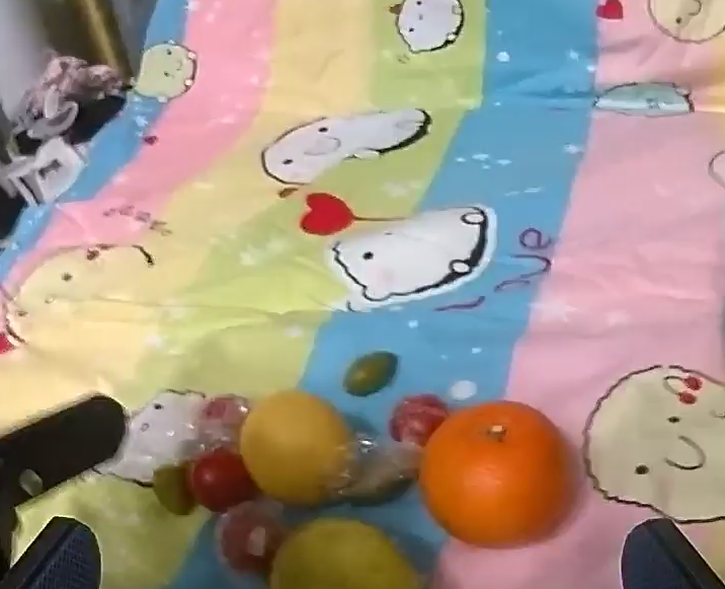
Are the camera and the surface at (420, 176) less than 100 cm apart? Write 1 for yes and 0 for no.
1
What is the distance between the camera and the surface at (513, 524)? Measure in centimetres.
It's about 23.2 cm away.
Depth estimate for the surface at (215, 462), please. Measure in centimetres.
Maybe 28.4 cm.
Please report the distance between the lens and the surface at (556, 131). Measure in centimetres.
That's 56.6 cm.
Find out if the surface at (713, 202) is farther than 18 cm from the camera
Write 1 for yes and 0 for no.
1
